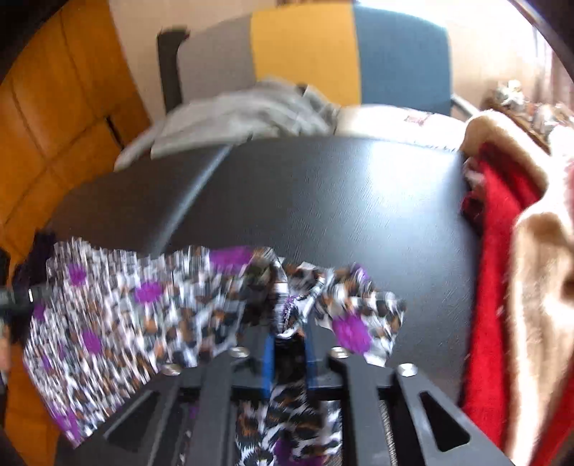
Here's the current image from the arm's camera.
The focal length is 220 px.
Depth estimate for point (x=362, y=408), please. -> I'd say 5.0 cm.
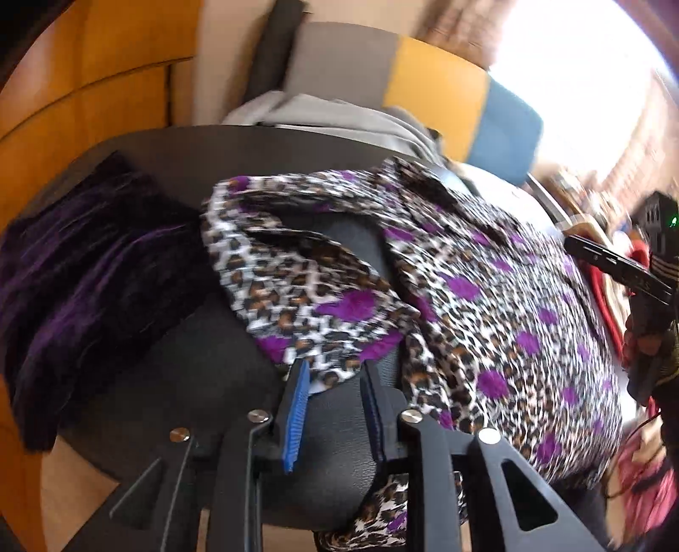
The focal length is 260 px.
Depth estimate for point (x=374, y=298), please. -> I'd say 17.5 cm.
